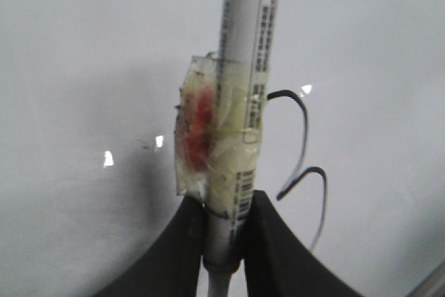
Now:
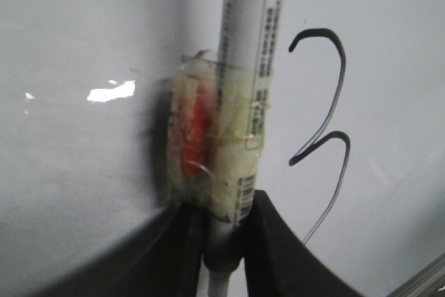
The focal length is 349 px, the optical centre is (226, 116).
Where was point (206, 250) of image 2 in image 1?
on the gripper
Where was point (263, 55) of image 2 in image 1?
moved
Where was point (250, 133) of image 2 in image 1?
moved
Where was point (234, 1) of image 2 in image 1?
moved
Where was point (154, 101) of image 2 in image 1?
[146, 192]
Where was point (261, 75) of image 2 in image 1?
moved
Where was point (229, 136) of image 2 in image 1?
moved
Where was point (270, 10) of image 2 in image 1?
moved
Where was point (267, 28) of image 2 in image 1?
moved
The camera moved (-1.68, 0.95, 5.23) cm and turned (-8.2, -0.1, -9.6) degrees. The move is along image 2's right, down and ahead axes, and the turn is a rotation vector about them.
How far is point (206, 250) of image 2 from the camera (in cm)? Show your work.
Same point in image 1: it moves with the camera, so can't triangulate
Depth by eye ≈ 9.8 cm
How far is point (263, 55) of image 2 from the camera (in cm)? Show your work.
Same point in image 1: it moved, so can't triangulate
Depth by eye ≈ 8.3 cm
